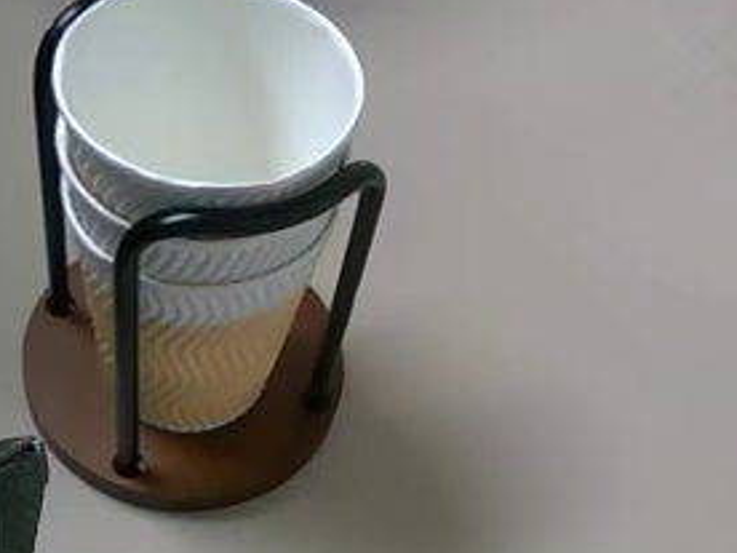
(1) is the spot at (580,418) closer than 300 mm to the camera
a: No
b: Yes
Solution: a
(2) Let me check the distance from the spot at (535,540) to the spot at (134,492).
a: 68 mm
b: 228 mm
c: 124 mm
d: 37 mm
Solution: c
(3) What is the distance between the spot at (201,508) and the spot at (604,388), measured point to point?
a: 307 mm
b: 147 mm
Solution: b
(4) Compute the norm of the vector from the spot at (60,300) to the spot at (580,418).
a: 176 mm
b: 123 mm
c: 60 mm
d: 86 mm
Solution: a
(5) How far is the spot at (60,300) from where the picture was taken?
a: 898 mm
b: 326 mm
c: 196 mm
d: 541 mm
Solution: b
(6) What is the distance between the camera and the spot at (201,508)?
a: 305 mm
b: 162 mm
c: 86 mm
Solution: a
(7) the spot at (134,492) or the spot at (604,388) nearer to camera
a: the spot at (604,388)
b: the spot at (134,492)
Solution: b
(8) Camera distance of the spot at (76,292)?
a: 215 mm
b: 807 mm
c: 520 mm
d: 335 mm
Solution: d
